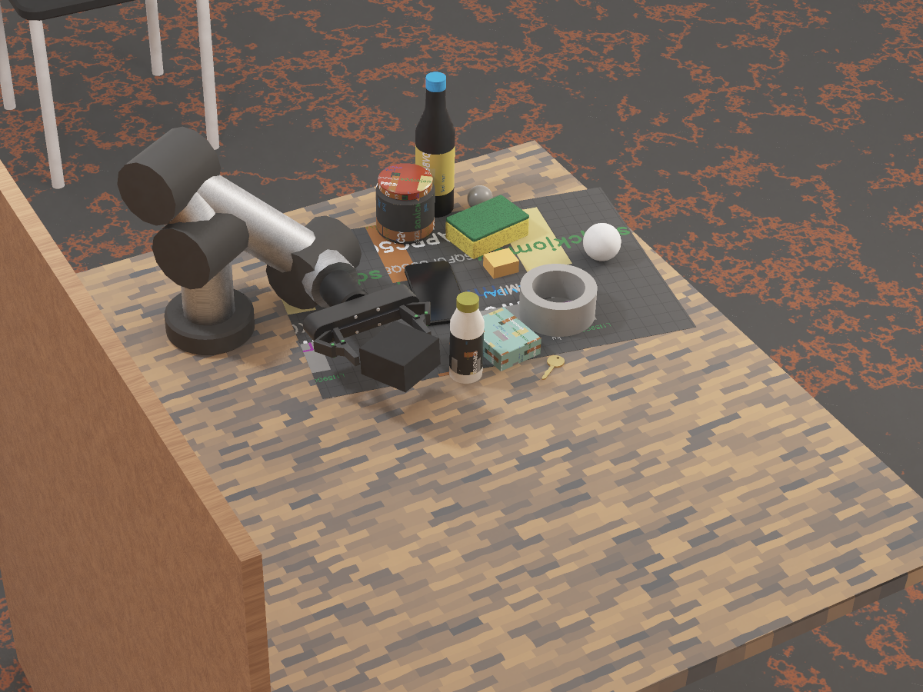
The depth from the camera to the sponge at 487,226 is 275 cm.
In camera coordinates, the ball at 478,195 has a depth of 282 cm.
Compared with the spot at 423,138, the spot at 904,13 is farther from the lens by 220 cm.
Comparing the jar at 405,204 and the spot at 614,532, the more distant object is the jar at 405,204.
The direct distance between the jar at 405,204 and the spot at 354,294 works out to 26 cm.
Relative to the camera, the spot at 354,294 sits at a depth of 251 cm.
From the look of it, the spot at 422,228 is 276 cm from the camera.
